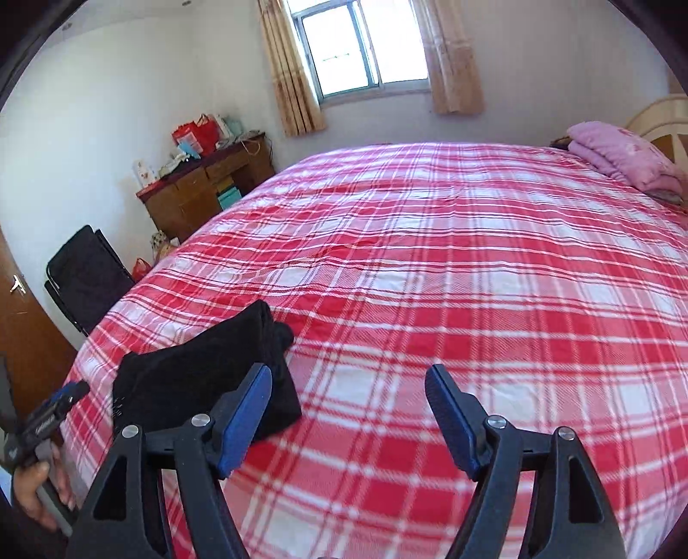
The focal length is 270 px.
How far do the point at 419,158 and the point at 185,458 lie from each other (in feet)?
3.314

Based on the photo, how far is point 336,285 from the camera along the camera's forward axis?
379 millimetres

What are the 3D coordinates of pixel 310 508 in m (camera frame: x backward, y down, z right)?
(-0.167, 0.178, -0.031)

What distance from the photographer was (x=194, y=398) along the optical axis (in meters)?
0.238

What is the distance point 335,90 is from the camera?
1.748 m

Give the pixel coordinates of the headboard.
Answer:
(662, 125)

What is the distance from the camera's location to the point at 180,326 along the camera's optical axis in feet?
1.252

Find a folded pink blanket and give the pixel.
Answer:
(624, 155)

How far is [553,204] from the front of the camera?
1.425ft

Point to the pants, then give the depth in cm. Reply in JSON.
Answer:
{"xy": [194, 379], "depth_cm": 25.4}

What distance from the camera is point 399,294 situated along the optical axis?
0.339 metres

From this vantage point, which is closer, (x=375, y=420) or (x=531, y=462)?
(x=531, y=462)

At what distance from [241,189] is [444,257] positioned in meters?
2.288

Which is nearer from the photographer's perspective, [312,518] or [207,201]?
[312,518]

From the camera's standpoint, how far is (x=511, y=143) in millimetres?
1459

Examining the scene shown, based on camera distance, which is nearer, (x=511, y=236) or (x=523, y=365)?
(x=523, y=365)

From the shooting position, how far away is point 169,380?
0.257 metres

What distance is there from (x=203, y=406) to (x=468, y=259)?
15.43 inches

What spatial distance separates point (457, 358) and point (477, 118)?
2.021m

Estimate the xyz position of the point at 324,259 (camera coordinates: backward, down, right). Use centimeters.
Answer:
(-43.8, -6.1, -3.8)
